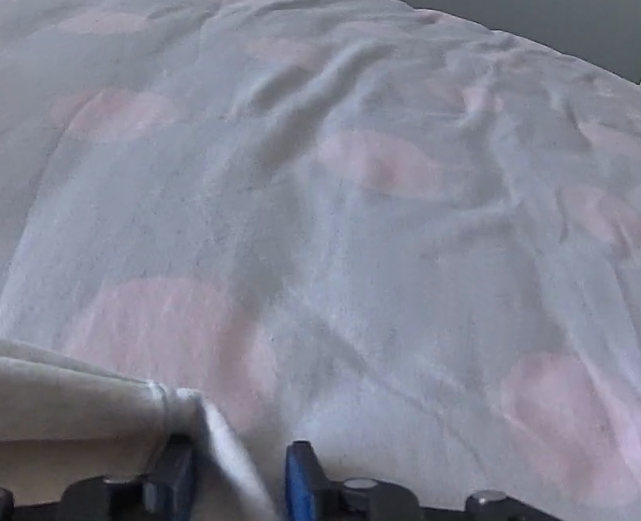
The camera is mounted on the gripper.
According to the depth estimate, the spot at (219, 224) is 231 millimeters from the camera.
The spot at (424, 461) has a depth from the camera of 163 millimeters.
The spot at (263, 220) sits 240 millimeters from the camera.
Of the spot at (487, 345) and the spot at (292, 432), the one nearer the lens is the spot at (292, 432).
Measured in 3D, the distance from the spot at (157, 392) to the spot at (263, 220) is 119 millimeters.
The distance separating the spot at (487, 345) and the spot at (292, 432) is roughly 87 millimeters.
